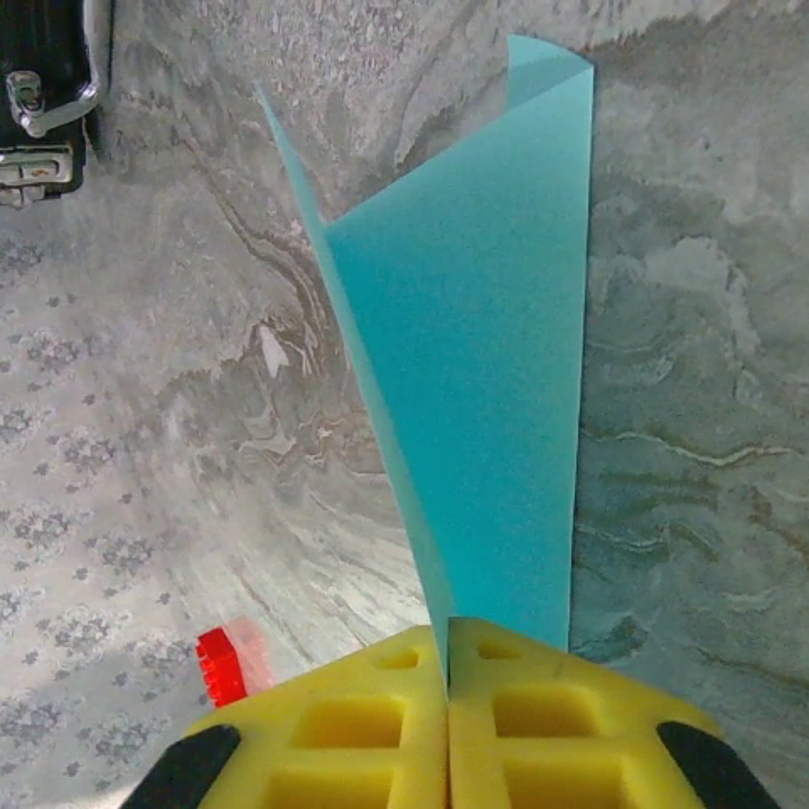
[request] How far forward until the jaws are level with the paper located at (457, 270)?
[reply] Around 53 mm.
